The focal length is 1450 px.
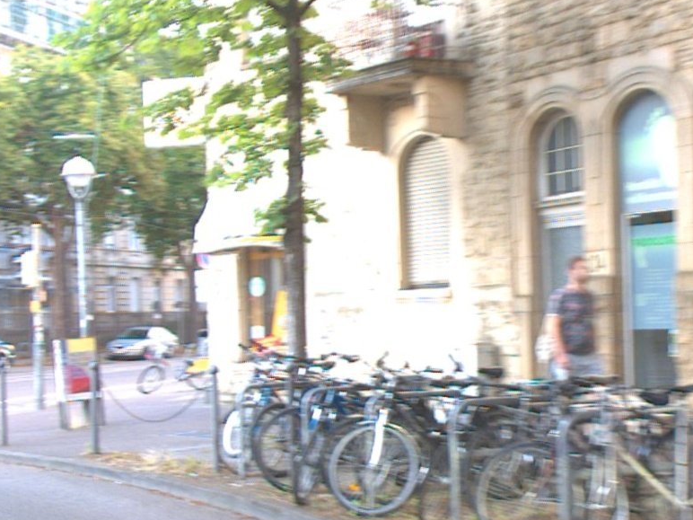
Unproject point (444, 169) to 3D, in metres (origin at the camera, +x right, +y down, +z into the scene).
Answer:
(1.36, -1.19, 19.98)

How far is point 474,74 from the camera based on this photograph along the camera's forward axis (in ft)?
62.4

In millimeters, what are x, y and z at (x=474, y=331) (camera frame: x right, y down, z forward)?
(1685, 906, 19025)

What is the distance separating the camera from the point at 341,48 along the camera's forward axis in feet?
60.1

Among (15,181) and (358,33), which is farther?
(15,181)

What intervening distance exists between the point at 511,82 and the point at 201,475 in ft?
22.3

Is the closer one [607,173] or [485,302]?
[607,173]

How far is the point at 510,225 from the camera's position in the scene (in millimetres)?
18434

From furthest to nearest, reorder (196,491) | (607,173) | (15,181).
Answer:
(15,181) > (607,173) > (196,491)

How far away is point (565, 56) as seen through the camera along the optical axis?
17491mm

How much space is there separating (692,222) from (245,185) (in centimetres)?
609

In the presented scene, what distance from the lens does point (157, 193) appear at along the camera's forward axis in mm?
66238

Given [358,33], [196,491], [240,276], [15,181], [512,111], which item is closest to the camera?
[196,491]

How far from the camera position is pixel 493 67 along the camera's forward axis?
1869cm

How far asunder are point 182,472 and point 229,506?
190 centimetres

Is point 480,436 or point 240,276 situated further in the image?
point 240,276

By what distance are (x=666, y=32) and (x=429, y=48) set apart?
370cm

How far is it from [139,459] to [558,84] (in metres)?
6.54

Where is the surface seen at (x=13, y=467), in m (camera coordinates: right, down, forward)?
(-3.78, 2.26, 16.84)

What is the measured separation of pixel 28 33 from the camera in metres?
76.8

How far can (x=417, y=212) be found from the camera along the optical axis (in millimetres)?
20417

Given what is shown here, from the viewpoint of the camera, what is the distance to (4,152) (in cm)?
6102

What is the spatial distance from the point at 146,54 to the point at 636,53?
6.19m
